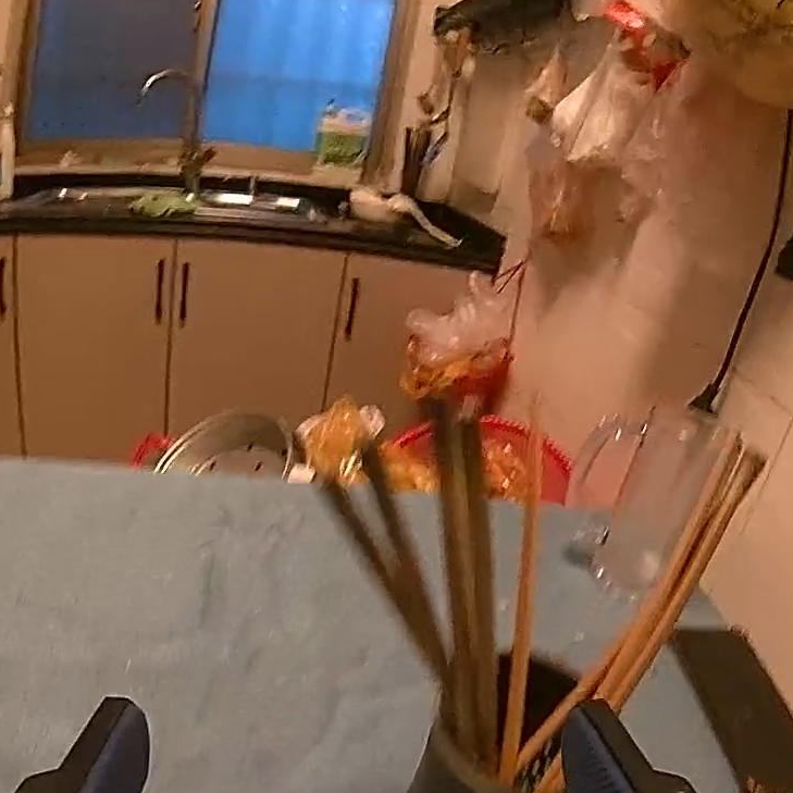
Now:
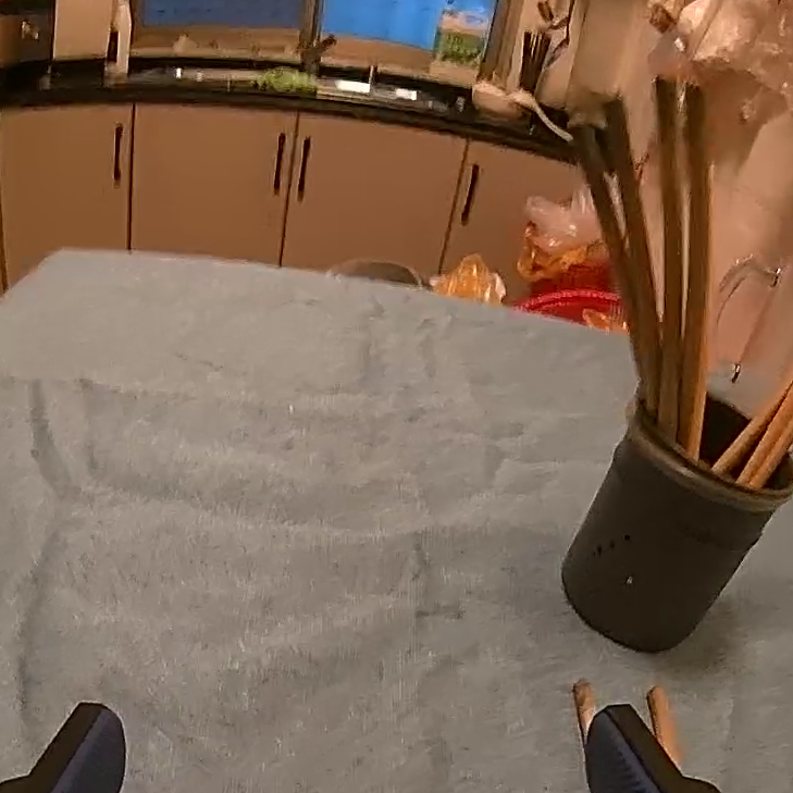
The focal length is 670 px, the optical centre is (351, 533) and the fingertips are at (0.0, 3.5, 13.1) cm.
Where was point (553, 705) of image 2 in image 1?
out of view
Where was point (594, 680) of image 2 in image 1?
out of view
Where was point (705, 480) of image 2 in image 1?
[501, 790]
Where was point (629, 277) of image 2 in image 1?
[403, 609]
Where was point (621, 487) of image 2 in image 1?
[433, 778]
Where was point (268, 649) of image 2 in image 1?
out of view
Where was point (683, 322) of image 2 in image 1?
[472, 640]
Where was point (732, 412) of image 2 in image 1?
[559, 675]
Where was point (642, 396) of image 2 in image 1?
[442, 707]
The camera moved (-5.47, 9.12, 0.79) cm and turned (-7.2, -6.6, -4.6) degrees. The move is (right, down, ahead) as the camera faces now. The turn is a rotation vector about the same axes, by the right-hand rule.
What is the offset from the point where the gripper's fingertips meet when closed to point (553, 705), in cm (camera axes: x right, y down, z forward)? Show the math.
Same point in image 1: out of view, so can't triangulate
Depth by eye ≈ 25.4 cm
Right of the camera ≈ 8.1 cm
Down from the camera ≈ 6.9 cm
From the fingertips = (right, down, depth) - fingertips = (8.1, 6.9, 25.4) - (0.0, 3.5, 13.1) = (8.1, 3.4, 12.3) cm
If I closed now, would that point be between the fingertips? no
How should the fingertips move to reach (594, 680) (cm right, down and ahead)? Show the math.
Same point in image 1: out of view, so can't triangulate
Depth by eye ≈ 26.6 cm
Right of the camera ≈ 10.3 cm
Down from the camera ≈ 6.2 cm
From the fingertips = (right, down, depth) - fingertips = (10.3, 6.2, 26.6) - (0.0, 3.5, 13.1) = (10.3, 2.7, 13.5) cm
If I closed now, would that point be between the fingertips? no
